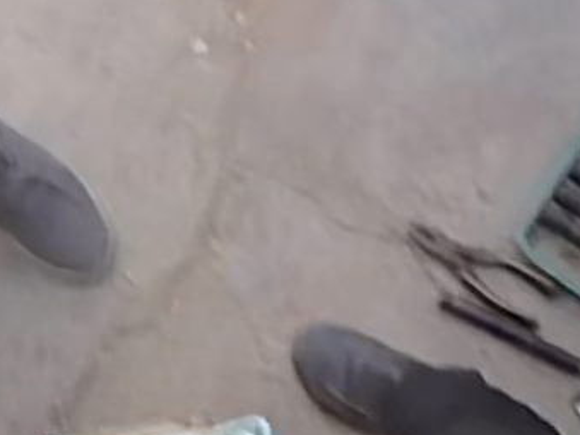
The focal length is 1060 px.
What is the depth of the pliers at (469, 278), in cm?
126.9
